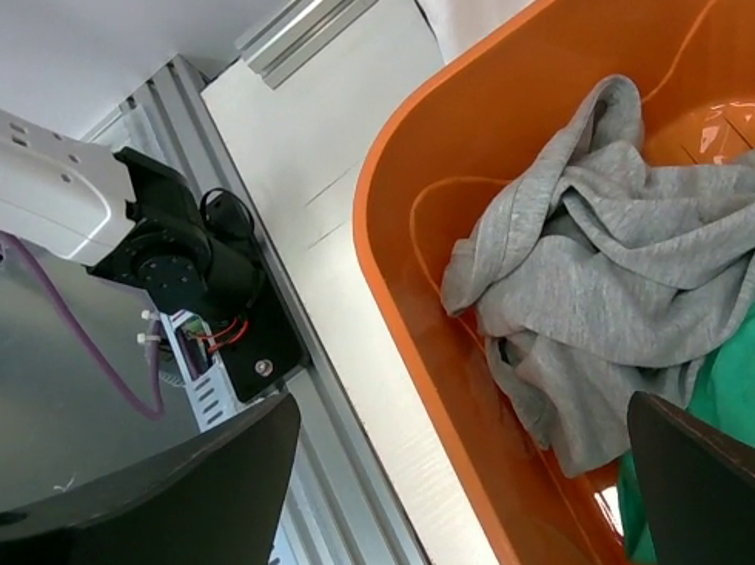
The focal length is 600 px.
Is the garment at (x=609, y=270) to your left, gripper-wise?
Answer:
nope
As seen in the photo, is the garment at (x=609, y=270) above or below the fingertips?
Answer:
above
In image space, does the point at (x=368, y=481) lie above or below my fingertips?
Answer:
below
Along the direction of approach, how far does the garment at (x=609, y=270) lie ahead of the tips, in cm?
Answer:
11.7 cm
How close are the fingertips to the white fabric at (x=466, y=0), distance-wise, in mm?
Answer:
333 mm
